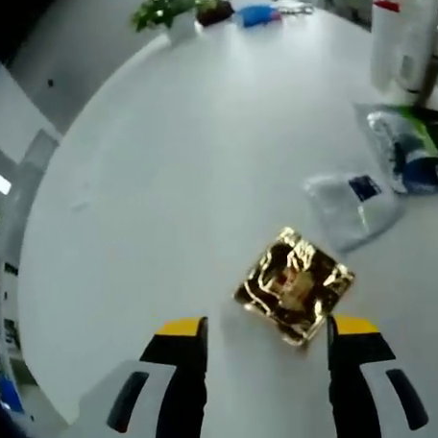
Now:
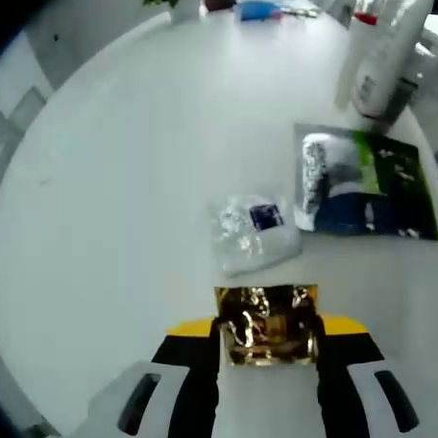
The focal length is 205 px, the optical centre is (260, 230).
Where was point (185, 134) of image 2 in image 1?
[252, 126]
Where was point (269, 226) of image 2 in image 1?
[370, 195]
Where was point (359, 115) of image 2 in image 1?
[404, 92]
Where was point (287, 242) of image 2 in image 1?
[389, 207]
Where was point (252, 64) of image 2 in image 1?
[285, 61]
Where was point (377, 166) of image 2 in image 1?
[430, 134]
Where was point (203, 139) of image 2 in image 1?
[274, 128]
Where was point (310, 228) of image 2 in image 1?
[405, 190]
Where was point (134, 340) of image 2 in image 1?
[245, 348]
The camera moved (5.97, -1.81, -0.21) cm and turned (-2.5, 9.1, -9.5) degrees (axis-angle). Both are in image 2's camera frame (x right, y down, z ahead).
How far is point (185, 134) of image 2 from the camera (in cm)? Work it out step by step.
In image 1: (252, 126)
Lens distortion: too large to triangulate
Depth by eye ≈ 18.7 cm
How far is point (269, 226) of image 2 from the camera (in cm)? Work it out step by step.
In image 1: (370, 195)
Lens distortion: too large to triangulate
Depth by eye ≈ 15.4 cm
